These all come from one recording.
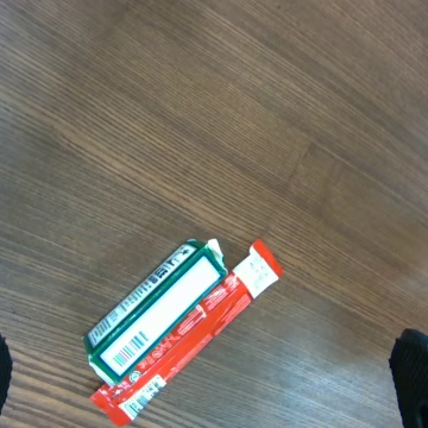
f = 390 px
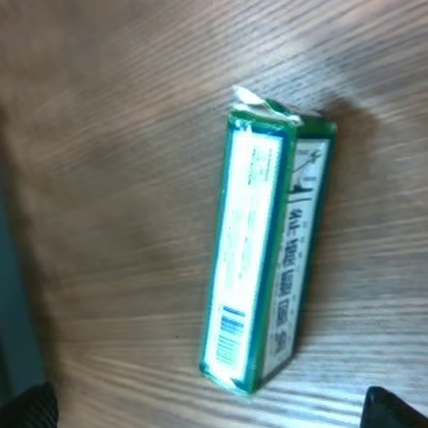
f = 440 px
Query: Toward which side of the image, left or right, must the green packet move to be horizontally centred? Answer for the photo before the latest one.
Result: Right.
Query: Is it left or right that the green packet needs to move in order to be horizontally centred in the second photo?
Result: Left.
